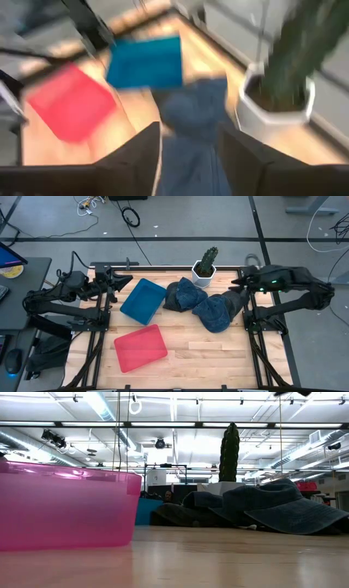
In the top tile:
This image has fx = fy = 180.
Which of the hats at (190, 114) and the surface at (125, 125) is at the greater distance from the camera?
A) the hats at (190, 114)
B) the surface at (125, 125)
B)
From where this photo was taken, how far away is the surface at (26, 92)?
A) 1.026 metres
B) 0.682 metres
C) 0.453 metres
B)
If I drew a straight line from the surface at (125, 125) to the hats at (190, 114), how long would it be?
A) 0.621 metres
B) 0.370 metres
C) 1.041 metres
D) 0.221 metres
D)
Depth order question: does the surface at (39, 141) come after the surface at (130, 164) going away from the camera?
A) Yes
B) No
A)
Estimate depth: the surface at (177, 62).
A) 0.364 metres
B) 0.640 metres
B)
